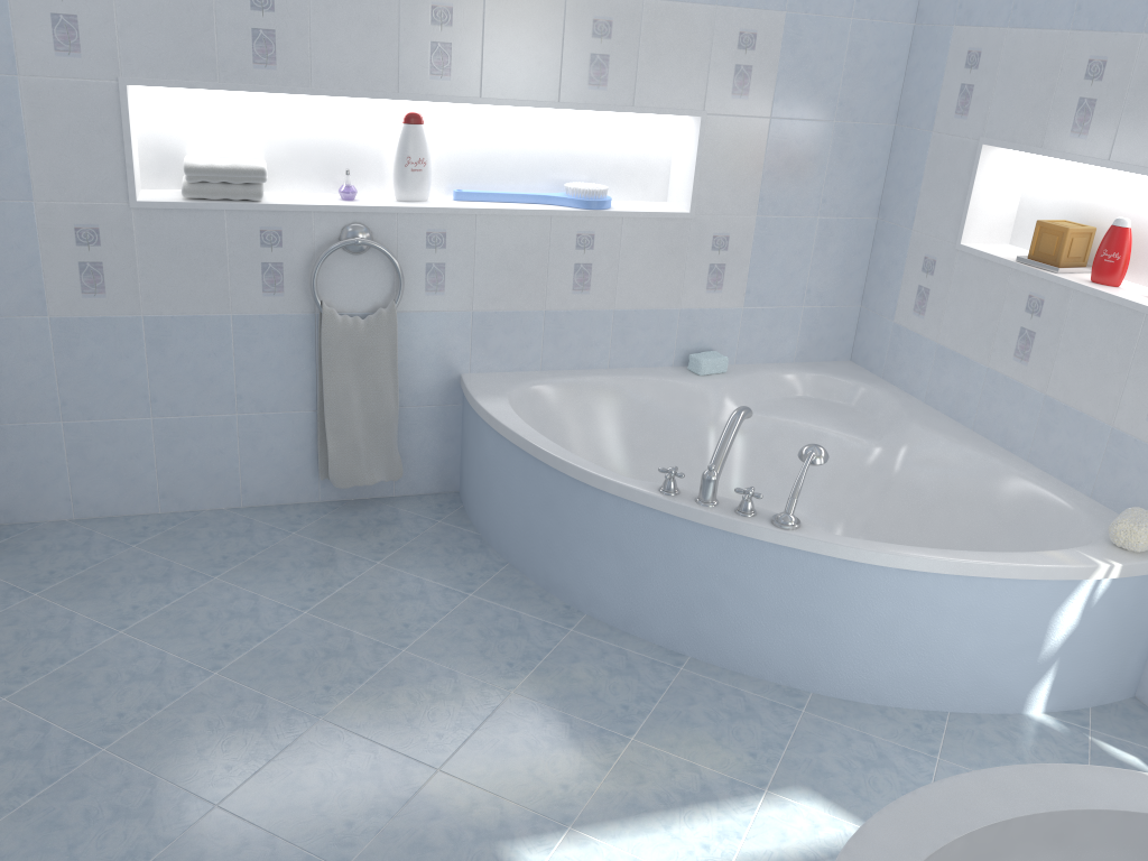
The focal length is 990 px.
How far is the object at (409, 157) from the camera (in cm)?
316.7
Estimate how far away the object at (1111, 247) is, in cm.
278.8
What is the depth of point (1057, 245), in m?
2.922
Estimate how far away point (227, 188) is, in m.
2.978
